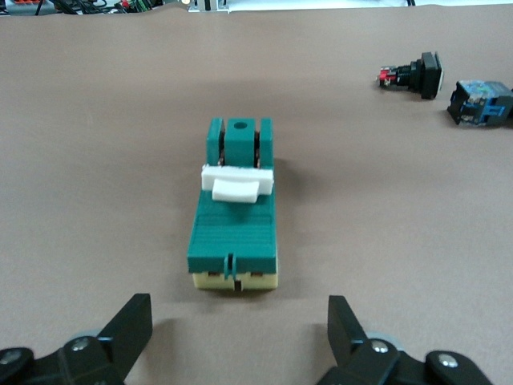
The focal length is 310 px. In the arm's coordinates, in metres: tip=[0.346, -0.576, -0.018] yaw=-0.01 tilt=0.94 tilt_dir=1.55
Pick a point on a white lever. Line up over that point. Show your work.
White lever: at (234, 183)
Going straight down, the gripper lands at: (239, 313)
Offset right in the image ≈ -0.001 m
Offset up in the image ≈ 0.047 m
Image right, in the arm's axes = (cos(yaw), sin(yaw)) = (cos(-0.01), sin(-0.01)) = (1.000, -0.010)
Image up, in the arm's axes = (-sin(yaw), cos(yaw)) = (0.010, 1.000)
Move = offset right * image right + offset up * image up = -0.001 * (1.000, -0.010) + 0.047 * (0.010, 1.000) = (-0.001, 0.047) m
New position = tip + move = (0.346, -0.576) + (-0.001, 0.047) = (0.345, -0.529) m
Distance to move = sqrt((-0.001)^2 + 0.047^2) = 0.047 m
Lined up already (within 0.02 m)? 0.047 >= 0.02, so no
